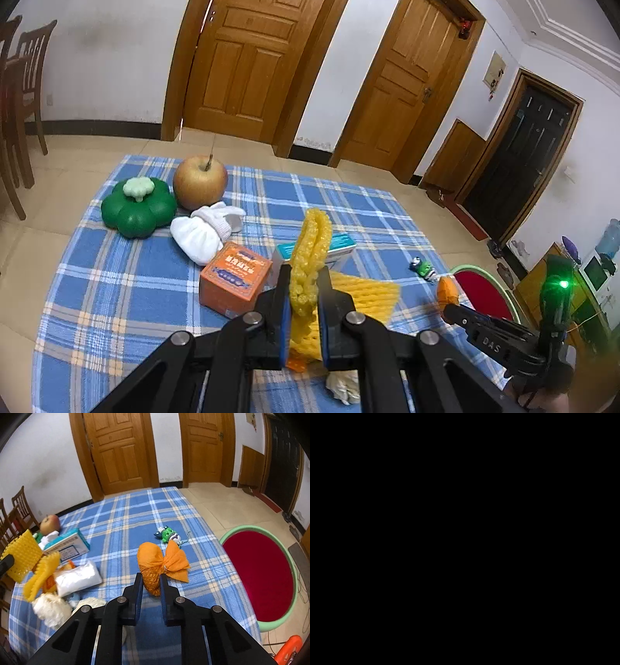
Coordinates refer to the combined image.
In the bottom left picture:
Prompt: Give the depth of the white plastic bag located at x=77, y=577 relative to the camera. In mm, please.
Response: Roughly 133 millimetres.

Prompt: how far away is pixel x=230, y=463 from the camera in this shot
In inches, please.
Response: Maybe 51.6 inches.

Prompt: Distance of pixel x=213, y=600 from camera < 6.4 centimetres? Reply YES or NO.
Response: NO.

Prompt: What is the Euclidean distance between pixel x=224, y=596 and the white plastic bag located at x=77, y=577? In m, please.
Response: Looks like 0.193 metres.

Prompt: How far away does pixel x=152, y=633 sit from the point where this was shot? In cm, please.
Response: Around 10.9 centimetres.

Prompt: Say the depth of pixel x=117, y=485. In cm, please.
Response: About 165.8 centimetres from the camera.

